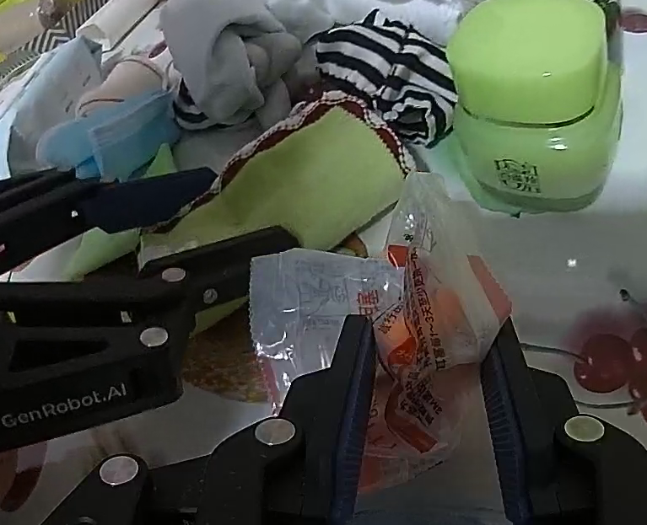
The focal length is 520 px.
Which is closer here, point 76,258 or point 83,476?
point 83,476

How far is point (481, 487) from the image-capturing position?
0.129 meters

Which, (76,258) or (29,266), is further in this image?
(29,266)

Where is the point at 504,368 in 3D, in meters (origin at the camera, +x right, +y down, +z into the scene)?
(0.034, 0.021, 0.093)

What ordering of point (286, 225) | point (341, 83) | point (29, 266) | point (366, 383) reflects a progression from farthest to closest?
point (29, 266)
point (341, 83)
point (286, 225)
point (366, 383)

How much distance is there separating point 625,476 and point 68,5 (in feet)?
2.430

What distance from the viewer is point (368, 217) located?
0.191m

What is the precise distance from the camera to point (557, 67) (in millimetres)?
120

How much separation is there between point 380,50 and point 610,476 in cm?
18.3

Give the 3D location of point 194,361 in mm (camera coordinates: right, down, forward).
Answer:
(-51, 39, 197)

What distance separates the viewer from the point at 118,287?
136 mm

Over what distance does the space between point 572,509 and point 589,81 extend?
0.365ft

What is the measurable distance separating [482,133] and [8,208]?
177mm

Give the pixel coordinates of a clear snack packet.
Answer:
(417,311)

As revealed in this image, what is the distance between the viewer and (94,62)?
397 mm

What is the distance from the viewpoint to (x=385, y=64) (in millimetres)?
199

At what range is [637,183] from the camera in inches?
6.14

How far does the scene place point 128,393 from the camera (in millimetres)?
116
